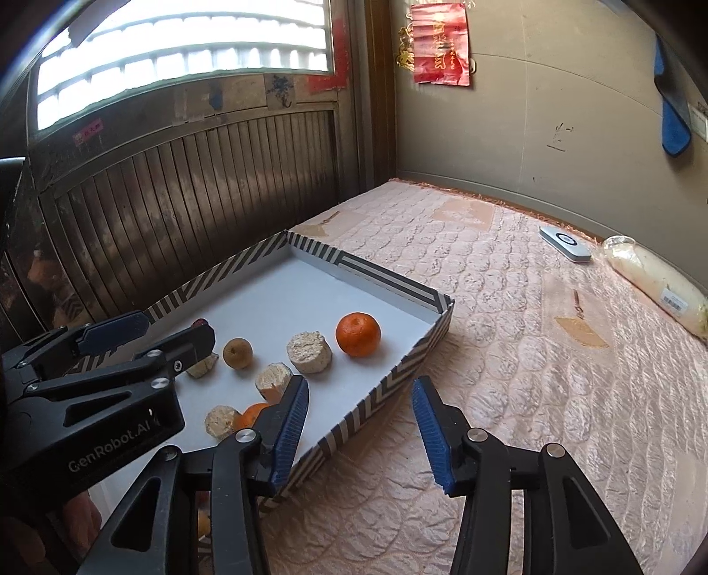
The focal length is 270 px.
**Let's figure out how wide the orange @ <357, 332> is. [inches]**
1.3 in

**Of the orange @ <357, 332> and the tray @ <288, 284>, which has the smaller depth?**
the orange

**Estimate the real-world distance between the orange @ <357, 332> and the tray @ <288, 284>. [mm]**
129 mm

